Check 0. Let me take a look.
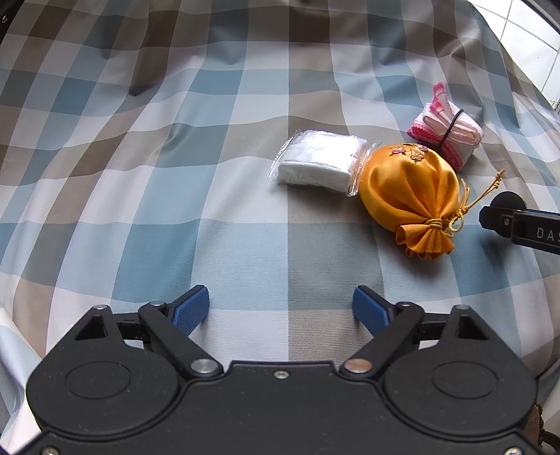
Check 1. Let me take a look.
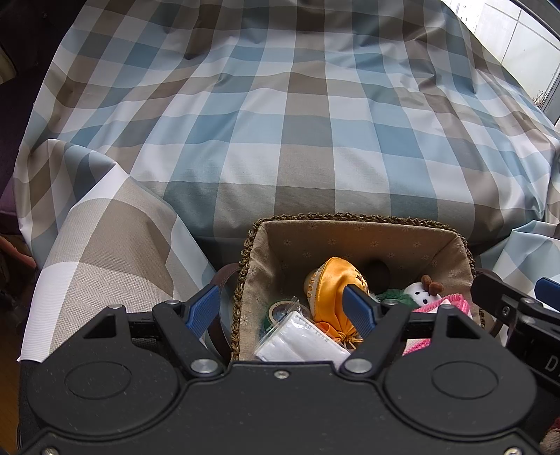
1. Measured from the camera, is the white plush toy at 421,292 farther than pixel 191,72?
nope
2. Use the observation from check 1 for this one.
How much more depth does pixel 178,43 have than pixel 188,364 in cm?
Around 39.3 cm, I think.
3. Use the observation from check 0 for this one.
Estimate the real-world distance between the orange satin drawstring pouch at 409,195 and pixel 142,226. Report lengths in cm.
~19.7 cm
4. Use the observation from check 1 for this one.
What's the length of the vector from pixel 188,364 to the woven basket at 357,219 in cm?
Best guess: 22.4 cm.
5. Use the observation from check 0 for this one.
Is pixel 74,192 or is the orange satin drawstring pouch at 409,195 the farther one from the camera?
Pixel 74,192, it's more distant.
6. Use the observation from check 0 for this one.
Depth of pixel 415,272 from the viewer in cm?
Depth: 16.6 cm.
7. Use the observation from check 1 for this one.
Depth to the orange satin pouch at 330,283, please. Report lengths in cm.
Somewhere near 22.1 cm.
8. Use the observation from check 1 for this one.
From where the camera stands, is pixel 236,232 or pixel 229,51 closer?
Should be pixel 236,232.
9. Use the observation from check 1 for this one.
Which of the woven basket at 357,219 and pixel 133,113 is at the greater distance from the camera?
Probably pixel 133,113.
